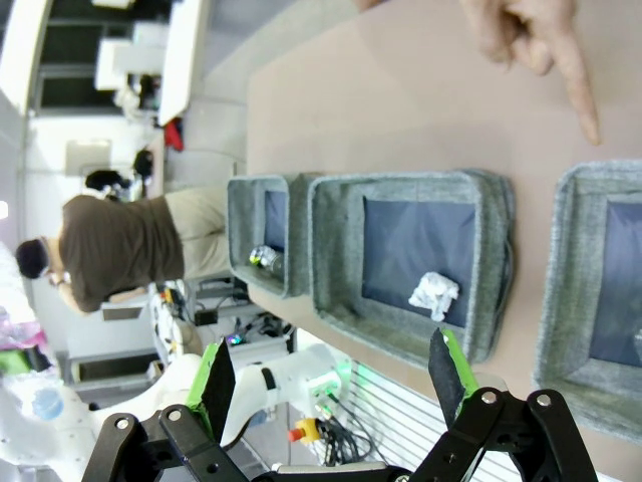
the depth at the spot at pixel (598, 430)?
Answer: Roughly 215mm
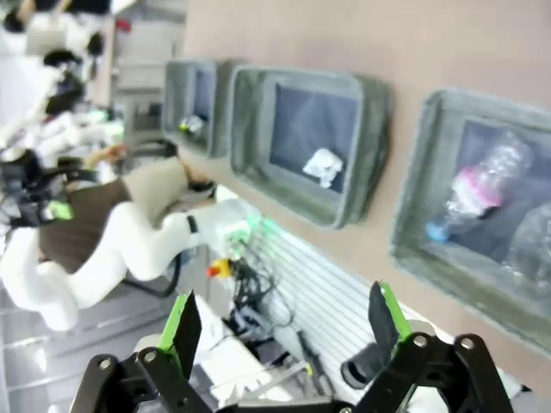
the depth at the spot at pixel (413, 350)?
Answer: Roughly 89mm
